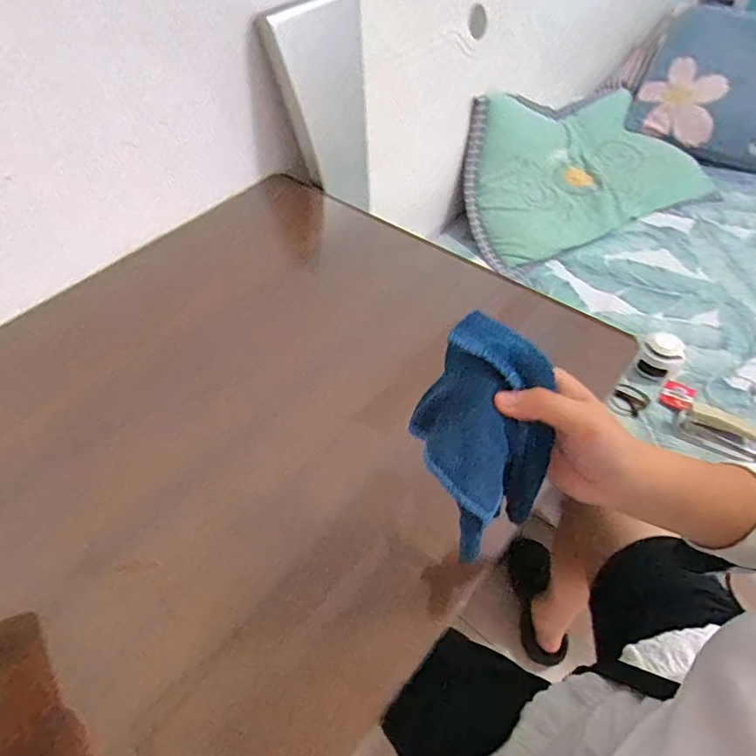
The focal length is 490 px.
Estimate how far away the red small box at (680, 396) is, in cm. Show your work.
Edge pixels: (662, 388), (694, 402)
Real span ≈ 6.4 cm
Apparent span = √((694 − 662)² + (402 − 388)²) = 35 px
Distance from the camera = focal length × real span / apparent span = 490 × 6.4 / 35 = 89.6 cm
